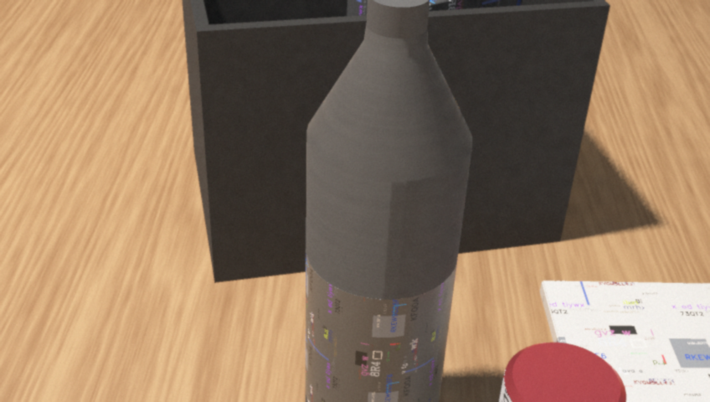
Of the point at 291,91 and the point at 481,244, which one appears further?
the point at 481,244

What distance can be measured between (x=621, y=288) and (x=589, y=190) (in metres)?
0.154

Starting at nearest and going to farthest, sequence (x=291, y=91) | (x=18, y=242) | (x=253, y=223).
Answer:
(x=291, y=91)
(x=253, y=223)
(x=18, y=242)

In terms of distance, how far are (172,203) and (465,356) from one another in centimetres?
30.7

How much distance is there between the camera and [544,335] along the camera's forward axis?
0.696 m

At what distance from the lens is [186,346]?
67.3 centimetres

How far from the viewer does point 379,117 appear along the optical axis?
443 millimetres

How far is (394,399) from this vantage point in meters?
0.540

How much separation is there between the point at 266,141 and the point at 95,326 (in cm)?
19.2

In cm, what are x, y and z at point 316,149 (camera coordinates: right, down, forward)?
(-2.0, -2.6, 46.5)

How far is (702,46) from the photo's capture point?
1125mm

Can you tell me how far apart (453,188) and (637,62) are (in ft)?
2.289

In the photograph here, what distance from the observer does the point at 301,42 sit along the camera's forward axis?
2.054ft

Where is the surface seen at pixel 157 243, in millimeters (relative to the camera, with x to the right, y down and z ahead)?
(-167, 36, 771)

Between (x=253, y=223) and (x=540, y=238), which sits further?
(x=540, y=238)

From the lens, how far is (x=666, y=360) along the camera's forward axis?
26.10 inches

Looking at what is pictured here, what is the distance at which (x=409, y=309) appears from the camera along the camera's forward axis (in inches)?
19.64

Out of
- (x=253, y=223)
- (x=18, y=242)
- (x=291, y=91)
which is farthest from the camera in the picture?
(x=18, y=242)

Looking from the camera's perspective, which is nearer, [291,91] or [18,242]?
[291,91]

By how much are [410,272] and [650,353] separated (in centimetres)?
27.4

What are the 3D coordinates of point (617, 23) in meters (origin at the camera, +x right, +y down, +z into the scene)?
(0.339, -0.230, 1.173)

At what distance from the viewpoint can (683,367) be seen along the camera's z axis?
65.8 cm

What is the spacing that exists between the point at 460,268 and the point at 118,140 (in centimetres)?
37.2
